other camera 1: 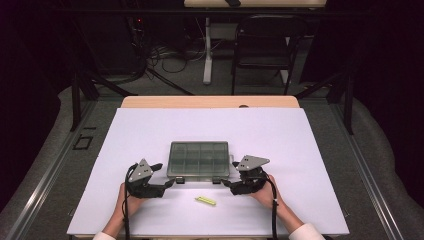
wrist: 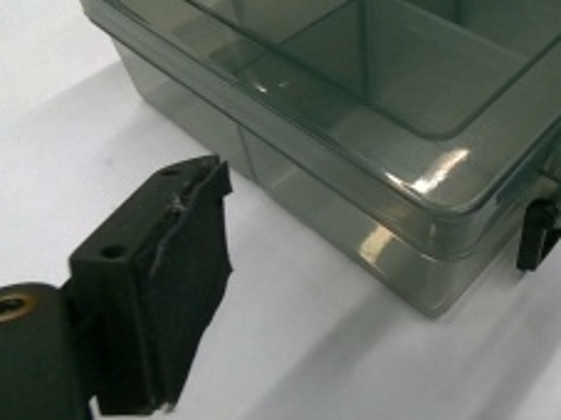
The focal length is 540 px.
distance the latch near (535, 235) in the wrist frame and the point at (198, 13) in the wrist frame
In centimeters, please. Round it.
10 centimeters
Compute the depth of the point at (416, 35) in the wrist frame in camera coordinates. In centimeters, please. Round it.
13 centimeters
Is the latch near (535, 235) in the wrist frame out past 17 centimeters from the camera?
No
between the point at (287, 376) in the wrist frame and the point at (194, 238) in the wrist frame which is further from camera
The point at (287, 376) in the wrist frame
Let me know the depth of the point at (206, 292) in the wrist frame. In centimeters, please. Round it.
9 centimeters
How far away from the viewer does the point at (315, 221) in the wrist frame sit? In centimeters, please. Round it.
14 centimeters
